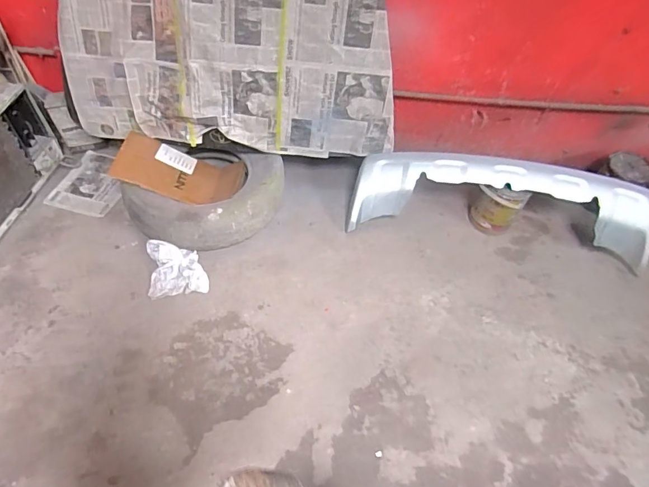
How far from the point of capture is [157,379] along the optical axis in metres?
1.290

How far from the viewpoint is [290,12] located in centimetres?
138.4

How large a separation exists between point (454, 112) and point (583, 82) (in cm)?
41.9

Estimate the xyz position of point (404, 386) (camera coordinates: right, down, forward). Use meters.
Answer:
(0.236, 0.426, 1.328)

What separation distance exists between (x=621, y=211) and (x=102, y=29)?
1856 mm

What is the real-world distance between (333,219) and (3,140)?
1.203m

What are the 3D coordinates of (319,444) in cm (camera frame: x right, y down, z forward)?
(-1.5, 55.4, 121.3)

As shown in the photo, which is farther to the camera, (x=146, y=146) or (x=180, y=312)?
(x=146, y=146)

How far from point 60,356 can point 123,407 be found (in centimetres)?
27.0

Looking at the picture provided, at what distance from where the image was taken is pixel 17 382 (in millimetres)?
1235

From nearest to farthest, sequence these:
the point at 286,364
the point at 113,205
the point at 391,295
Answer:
the point at 286,364, the point at 391,295, the point at 113,205

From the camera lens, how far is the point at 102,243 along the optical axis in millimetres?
1561

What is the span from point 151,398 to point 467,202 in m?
1.324

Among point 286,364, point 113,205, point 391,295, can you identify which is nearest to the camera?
point 286,364

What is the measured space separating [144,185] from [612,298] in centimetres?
166.6

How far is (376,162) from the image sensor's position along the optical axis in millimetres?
1650

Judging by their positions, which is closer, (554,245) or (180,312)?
(180,312)

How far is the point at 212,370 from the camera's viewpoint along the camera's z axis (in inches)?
51.88

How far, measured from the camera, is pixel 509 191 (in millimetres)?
1565

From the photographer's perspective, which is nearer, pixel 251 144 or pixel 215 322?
pixel 215 322

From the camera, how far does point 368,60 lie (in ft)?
4.831

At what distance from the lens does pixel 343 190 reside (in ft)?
5.903

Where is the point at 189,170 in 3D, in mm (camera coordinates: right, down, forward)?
(-525, -283, 1671)
